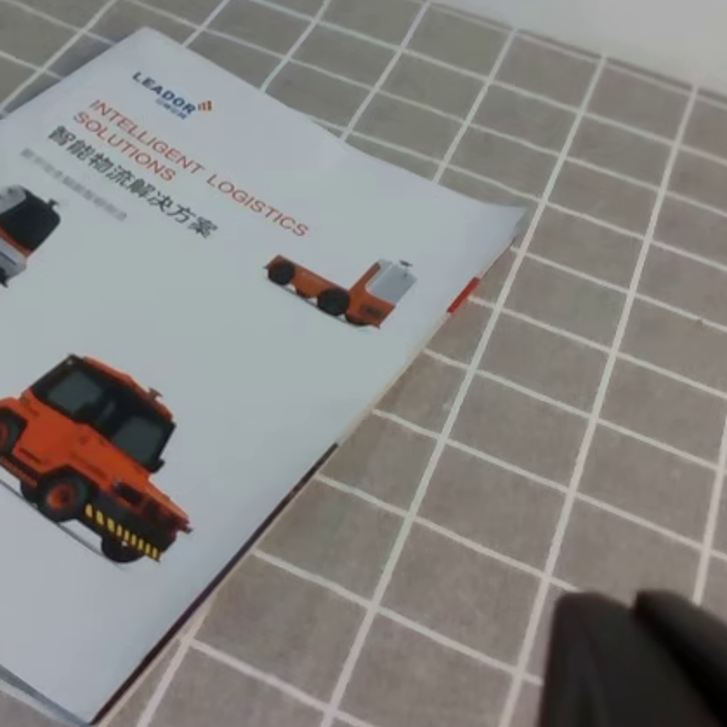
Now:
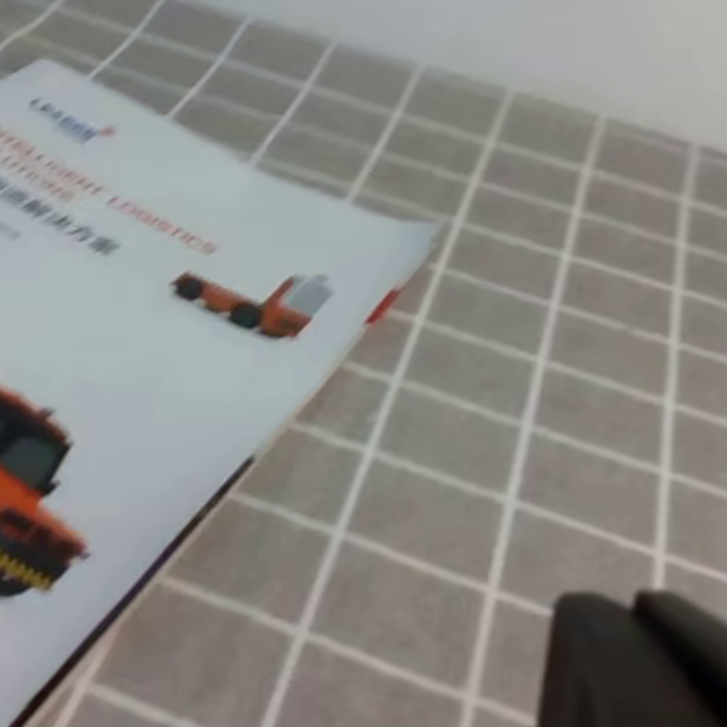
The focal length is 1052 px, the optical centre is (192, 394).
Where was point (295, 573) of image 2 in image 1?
[371, 553]
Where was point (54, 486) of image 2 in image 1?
[161, 464]
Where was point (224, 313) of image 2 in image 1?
[313, 299]
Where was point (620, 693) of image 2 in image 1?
on the gripper
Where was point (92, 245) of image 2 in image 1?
[193, 226]
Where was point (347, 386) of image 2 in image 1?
[426, 372]
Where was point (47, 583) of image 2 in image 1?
[157, 553]
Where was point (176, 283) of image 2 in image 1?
[268, 267]
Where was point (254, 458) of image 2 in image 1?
[337, 444]
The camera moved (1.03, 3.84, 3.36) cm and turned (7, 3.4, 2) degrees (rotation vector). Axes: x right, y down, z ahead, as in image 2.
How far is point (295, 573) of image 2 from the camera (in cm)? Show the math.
Match in image 1: (371, 553)
Lens distortion: small
Corrected for the turn = (371, 553) rotated by (-7, -3.4, -2) degrees = (319, 680)
Parallax in y = 680 - 573 = 107 px
Pixels from centre = 680 - 394 = 286 px
Depth = (focal length × move down - pixels from centre × move ahead) / parallax = (1052 × 3.84 - 286 × 3.36) / 107 = (4039.68 - 960.96) / 107 = 3078.72 / 107 = 28.8 cm
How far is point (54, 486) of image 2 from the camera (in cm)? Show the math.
Match in image 1: (161, 464)
Lens distortion: small
Corrected for the turn = (161, 464) rotated by (-7, -3.4, -2) degrees = (102, 597)
Parallax in y = 597 - 486 = 111 px
Pixels from centre = 597 - 394 = 203 px
Depth = (focal length × move down - pixels from centre × move ahead) / parallax = (1052 × 3.84 - 203 × 3.36) / 111 = (4039.68 - 682.08) / 111 = 3357.6 / 111 = 30.2 cm
